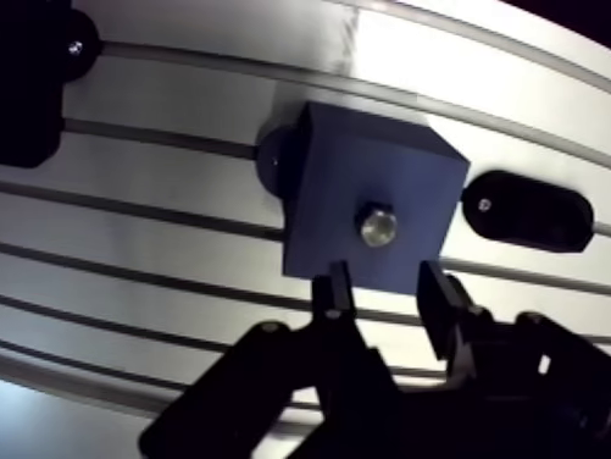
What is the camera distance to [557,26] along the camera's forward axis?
0.24 meters

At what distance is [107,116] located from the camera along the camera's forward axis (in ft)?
0.84

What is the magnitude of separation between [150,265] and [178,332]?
5.8cm

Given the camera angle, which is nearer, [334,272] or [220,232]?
[334,272]

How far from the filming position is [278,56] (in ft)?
0.81

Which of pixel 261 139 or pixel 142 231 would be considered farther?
pixel 142 231

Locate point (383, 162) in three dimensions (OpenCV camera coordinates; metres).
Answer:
(0.034, -0.029, 0.203)

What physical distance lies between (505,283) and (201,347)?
229 mm

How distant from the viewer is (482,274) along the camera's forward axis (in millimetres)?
316

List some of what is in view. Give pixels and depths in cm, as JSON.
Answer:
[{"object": "small black oval holder", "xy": [525, 210], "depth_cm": 27.4}, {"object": "dark blue block", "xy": [331, 183], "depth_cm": 20.6}]

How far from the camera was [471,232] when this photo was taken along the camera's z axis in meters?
0.30

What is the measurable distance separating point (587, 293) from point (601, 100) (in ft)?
0.51

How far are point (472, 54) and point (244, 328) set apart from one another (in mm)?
237

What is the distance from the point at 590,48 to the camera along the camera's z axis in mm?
243

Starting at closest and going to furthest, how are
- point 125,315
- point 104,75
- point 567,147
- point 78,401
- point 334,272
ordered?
point 334,272, point 104,75, point 567,147, point 125,315, point 78,401

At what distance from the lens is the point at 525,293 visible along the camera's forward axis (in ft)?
1.05

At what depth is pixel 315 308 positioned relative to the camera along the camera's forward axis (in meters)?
0.15

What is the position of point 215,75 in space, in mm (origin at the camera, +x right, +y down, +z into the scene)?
(-51, -87, 250)
